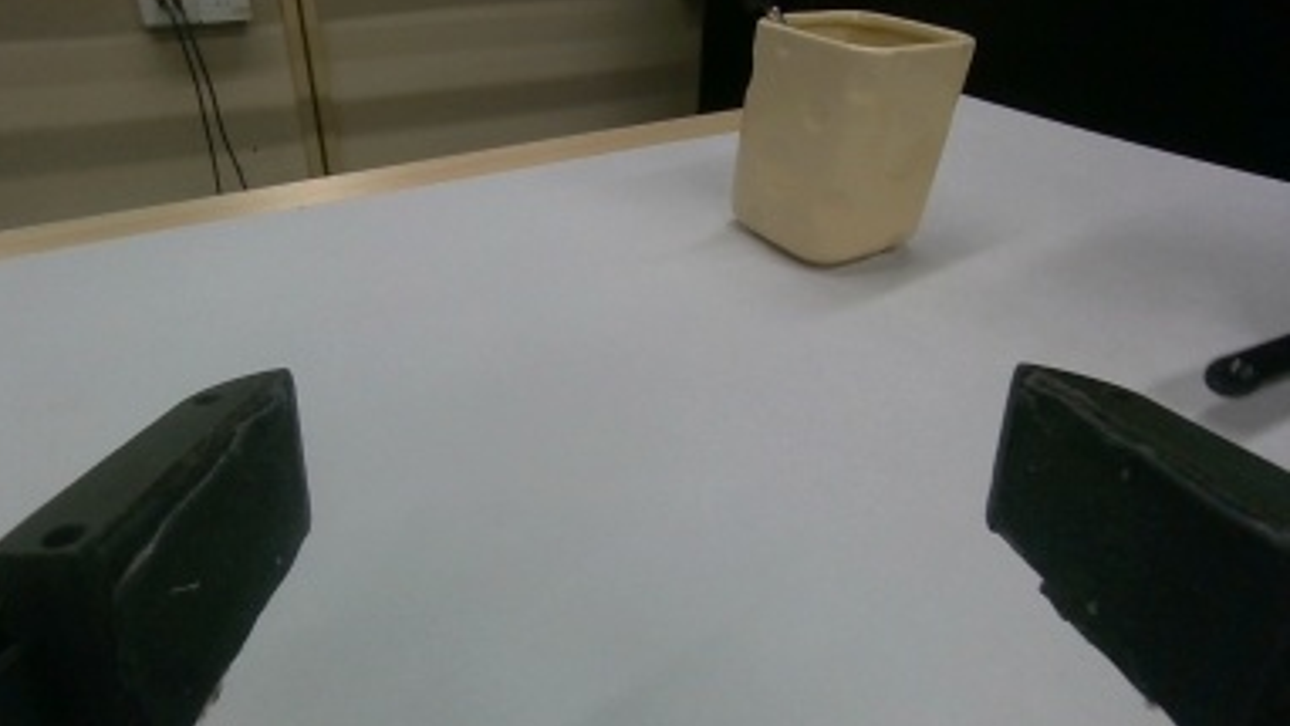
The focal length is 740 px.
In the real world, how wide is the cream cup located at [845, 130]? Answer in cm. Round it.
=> 10
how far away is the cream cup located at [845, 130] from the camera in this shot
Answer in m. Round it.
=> 0.33
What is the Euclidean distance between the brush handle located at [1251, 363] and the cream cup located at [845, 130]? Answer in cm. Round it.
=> 18
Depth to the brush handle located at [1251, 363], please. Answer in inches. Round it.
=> 11
